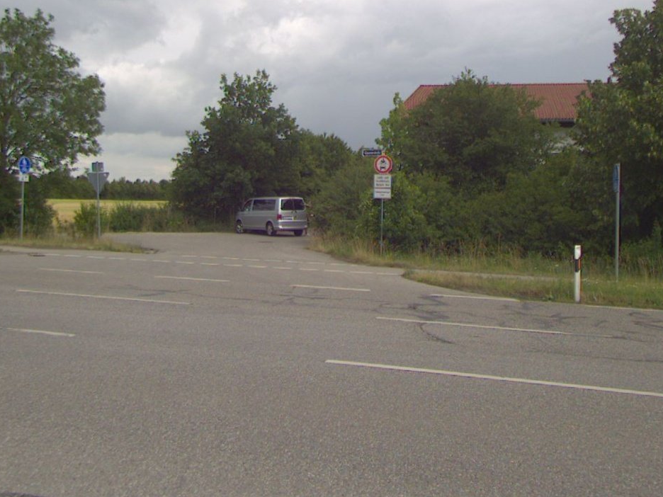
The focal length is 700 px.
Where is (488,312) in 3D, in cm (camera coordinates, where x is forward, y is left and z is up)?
(1037, -228, -88)

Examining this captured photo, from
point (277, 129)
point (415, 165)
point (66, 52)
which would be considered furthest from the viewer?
point (277, 129)

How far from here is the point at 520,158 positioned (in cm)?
2855

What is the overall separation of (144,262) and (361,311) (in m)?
8.49

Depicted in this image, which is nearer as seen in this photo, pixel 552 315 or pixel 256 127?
pixel 552 315

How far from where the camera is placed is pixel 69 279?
12412 millimetres

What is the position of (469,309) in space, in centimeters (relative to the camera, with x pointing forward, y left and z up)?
(1062, -205, -86)

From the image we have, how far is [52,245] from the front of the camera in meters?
21.1

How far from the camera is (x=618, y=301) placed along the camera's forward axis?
1250cm

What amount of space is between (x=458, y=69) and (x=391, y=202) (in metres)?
9.34

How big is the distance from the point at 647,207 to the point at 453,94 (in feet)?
27.7

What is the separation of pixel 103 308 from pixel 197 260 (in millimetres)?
8379

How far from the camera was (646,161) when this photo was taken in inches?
798

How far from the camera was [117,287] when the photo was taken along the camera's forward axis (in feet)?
38.5

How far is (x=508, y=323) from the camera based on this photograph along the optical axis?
9.48 meters

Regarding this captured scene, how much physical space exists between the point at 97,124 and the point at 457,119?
14304 millimetres

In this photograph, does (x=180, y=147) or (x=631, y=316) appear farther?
(x=180, y=147)

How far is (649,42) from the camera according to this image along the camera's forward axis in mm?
20475

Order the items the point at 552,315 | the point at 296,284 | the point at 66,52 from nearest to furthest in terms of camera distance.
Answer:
the point at 552,315, the point at 296,284, the point at 66,52

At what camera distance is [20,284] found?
11.5 metres

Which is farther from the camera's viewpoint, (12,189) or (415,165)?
(415,165)

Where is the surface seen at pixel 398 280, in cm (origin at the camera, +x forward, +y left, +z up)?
(1463, -137, -62)

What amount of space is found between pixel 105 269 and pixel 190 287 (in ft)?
11.2
